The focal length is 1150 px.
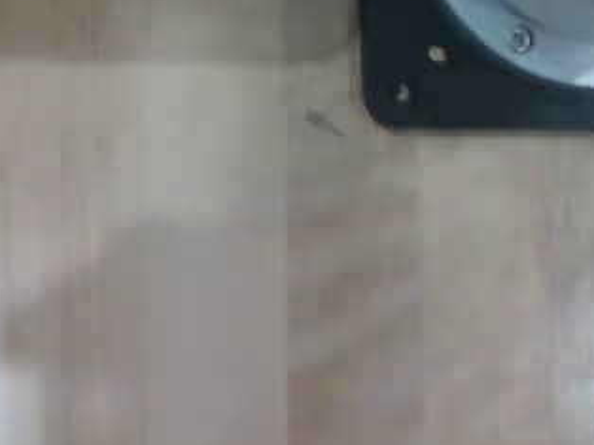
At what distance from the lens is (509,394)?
0.37m

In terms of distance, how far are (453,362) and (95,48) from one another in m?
0.15

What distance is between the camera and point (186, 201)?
1.144 ft

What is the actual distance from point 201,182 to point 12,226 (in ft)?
0.19

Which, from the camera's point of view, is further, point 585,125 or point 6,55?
point 585,125

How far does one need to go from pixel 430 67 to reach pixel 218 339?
0.350 ft

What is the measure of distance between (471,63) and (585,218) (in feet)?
0.20

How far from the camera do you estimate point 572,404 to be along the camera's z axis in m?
0.37

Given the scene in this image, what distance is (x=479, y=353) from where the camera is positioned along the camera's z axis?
0.36 metres

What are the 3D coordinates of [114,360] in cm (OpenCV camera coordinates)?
(-5.4, 4.1, 34.4)

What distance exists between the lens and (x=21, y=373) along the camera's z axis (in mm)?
339

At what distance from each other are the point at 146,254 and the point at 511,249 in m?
0.12

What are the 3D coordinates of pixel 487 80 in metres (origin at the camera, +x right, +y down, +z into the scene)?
(0.060, -0.045, 0.362)

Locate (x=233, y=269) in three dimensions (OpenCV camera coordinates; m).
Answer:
(-0.019, 0.014, 0.351)

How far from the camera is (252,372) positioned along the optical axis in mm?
352

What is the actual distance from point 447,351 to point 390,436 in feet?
0.10

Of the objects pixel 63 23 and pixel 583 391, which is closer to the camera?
pixel 63 23

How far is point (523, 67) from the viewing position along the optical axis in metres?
0.35

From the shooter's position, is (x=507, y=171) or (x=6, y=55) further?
(x=507, y=171)

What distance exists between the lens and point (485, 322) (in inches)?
14.39

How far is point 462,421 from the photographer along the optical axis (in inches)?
14.34
